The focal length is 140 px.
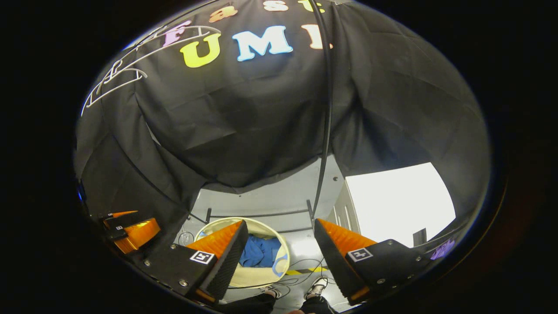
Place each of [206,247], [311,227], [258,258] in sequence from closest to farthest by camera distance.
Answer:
1. [206,247]
2. [258,258]
3. [311,227]

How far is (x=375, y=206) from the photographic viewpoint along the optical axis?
336 mm

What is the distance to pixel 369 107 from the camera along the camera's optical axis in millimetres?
720

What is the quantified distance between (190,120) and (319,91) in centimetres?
94.4

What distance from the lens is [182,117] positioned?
0.783 metres

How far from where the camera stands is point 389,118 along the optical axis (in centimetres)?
59.6

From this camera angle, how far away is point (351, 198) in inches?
15.28

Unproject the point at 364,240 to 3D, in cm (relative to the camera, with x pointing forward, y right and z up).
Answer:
(8.1, 6.9, -7.5)

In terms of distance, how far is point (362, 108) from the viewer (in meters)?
0.824

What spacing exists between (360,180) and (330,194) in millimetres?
666

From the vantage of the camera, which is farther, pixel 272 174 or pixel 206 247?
pixel 272 174

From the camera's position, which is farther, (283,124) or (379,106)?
(283,124)

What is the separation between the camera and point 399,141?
1.863 feet

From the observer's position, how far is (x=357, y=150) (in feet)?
3.464

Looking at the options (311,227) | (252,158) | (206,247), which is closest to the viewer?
(206,247)

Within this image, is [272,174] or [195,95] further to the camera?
[272,174]

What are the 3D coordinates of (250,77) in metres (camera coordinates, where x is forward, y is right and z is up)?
(0.721, -0.187, 0.594)

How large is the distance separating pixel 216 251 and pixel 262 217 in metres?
1.008

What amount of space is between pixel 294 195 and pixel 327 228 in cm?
103.8

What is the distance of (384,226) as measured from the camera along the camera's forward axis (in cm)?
28.2

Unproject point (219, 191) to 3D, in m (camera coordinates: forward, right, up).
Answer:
(1.274, -0.607, -0.349)

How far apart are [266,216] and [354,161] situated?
0.896m

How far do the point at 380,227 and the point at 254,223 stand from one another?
1.628ft
